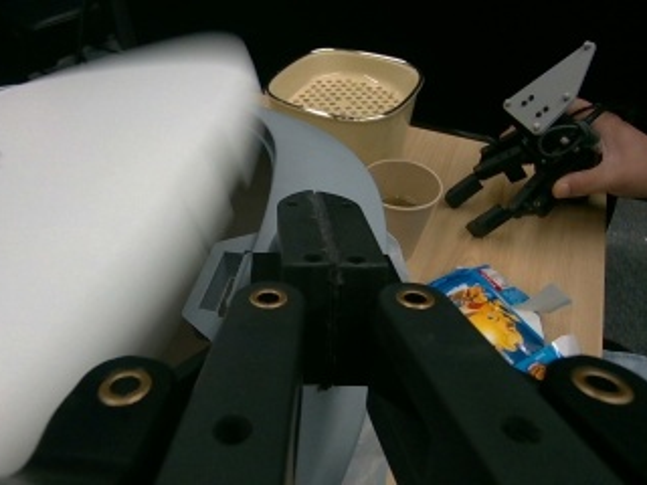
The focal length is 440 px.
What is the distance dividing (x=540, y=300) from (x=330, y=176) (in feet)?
1.01

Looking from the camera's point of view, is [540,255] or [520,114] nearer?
[520,114]

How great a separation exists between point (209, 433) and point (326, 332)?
0.127 ft

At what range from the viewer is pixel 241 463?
46 mm

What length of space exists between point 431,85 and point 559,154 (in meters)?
0.68

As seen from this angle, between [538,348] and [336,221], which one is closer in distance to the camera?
[336,221]

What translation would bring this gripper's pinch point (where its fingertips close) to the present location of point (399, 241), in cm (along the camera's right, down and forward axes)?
(7.1, -0.3, 31.7)

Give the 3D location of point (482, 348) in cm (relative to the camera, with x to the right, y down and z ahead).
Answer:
(2.3, 1.5, 6.6)

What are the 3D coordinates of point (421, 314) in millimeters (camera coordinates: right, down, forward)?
(16, 12, 74)

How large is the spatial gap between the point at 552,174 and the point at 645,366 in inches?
8.75

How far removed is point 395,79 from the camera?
0.48m

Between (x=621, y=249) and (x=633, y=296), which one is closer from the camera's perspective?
(x=633, y=296)

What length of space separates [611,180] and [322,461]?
1.409ft

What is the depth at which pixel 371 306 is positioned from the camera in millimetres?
85

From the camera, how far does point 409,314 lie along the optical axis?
7.4 cm

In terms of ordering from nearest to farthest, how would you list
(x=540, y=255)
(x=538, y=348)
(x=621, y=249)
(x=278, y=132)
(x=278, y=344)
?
(x=278, y=344), (x=278, y=132), (x=538, y=348), (x=540, y=255), (x=621, y=249)

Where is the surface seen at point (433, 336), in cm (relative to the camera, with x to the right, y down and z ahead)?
(1.7, 1.4, 6.9)

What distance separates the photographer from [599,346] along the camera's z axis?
1.278ft

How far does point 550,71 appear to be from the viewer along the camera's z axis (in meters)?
0.41

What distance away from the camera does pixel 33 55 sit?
2.02 m

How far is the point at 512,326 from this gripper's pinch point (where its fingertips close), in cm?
31.0

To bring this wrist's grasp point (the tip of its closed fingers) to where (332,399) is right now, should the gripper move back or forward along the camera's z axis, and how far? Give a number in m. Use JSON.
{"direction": "back", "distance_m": 0.027}

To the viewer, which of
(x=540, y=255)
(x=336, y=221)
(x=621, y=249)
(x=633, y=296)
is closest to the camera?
(x=336, y=221)

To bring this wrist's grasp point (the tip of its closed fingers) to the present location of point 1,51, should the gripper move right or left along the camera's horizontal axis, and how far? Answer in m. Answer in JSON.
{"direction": "left", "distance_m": 1.496}

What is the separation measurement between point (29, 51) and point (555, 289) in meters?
2.49

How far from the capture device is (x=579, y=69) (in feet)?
1.30

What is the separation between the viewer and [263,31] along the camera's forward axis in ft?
3.89
